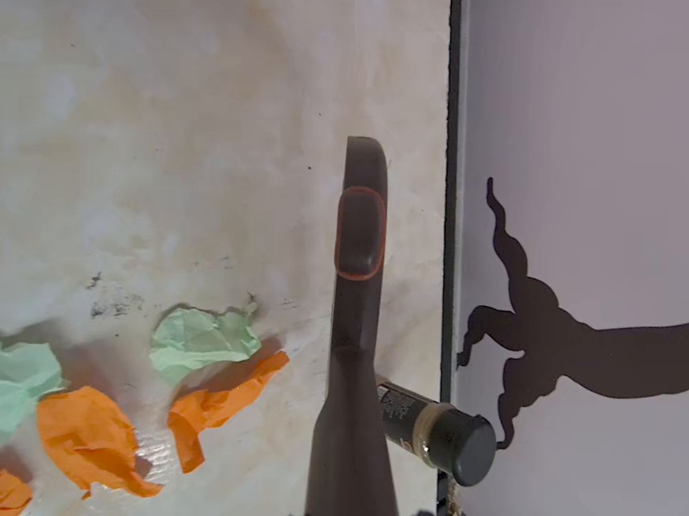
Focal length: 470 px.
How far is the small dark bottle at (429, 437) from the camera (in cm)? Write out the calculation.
Real span ≈ 3.7 cm
Edges: (421, 459), (443, 403)
Apparent span = √((443 - 421)² + (459 - 403)²) = 60 px
Depth = focal length × real span / apparent span = 470 × 3.7 / 60 = 29.0 cm
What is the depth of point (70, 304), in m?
0.241
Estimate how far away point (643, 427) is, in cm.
36.4
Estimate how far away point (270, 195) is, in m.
0.300
